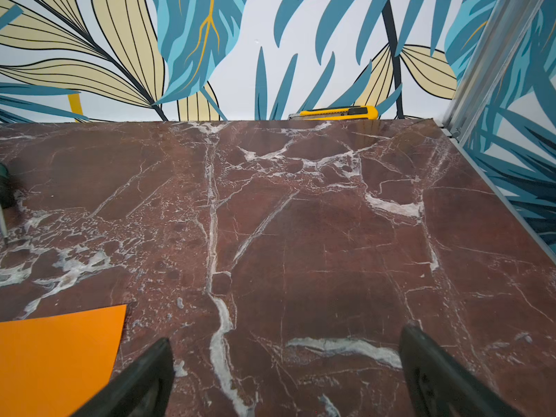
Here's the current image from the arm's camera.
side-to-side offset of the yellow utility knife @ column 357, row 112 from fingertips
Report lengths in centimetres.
right: 11.9 centimetres
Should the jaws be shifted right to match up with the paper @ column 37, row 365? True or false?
false
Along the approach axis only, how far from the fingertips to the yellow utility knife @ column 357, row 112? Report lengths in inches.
14.8 inches
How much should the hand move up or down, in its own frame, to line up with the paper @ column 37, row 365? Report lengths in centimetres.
down: 8.6 centimetres
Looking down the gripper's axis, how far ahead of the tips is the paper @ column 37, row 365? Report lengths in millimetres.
39 millimetres
